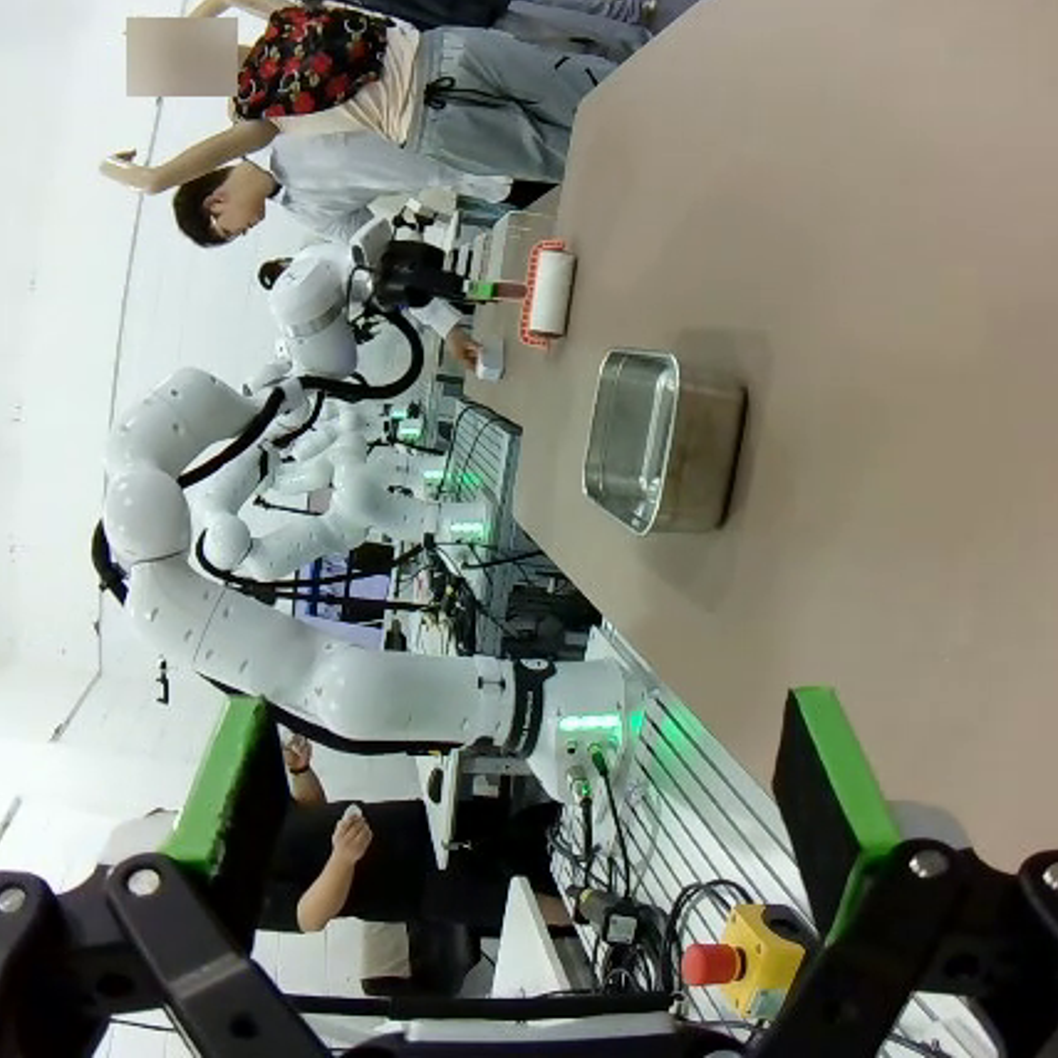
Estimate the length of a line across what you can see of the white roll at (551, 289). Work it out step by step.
Real size ≈ 10.1 cm
Edge pixels: (546, 332), (556, 251)
Apparent size = √((556 − 546)² + (332 − 251)²) = 82 px
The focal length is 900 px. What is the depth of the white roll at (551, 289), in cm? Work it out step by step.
Depth = focal length × real size ÷ apparent size = 900 × 10.1 ÷ 82 = 110.9 cm
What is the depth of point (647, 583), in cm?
73.2
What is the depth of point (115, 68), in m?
3.897
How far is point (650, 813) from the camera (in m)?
1.006
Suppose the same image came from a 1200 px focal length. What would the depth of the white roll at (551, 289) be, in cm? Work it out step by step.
Depth = focal length × real size ÷ apparent size = 1200 × 10.1 ÷ 82 = 147.8 cm
